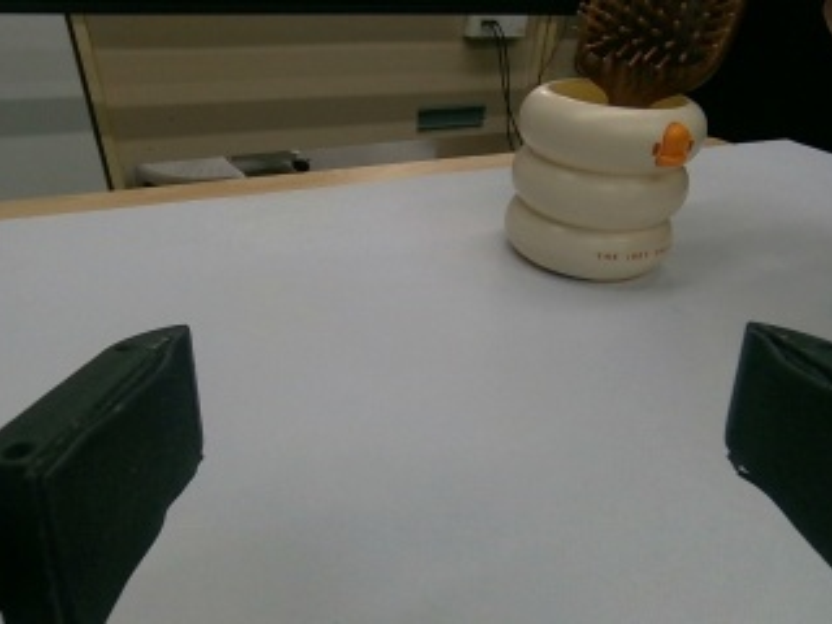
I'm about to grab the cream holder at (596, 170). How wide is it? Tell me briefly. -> 9.6 cm, roughly.
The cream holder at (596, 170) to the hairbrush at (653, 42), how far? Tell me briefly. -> approx 7.6 cm
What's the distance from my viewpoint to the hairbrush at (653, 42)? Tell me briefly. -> Looks like 30.0 cm.
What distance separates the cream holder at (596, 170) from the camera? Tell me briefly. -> 29.7 cm or so.
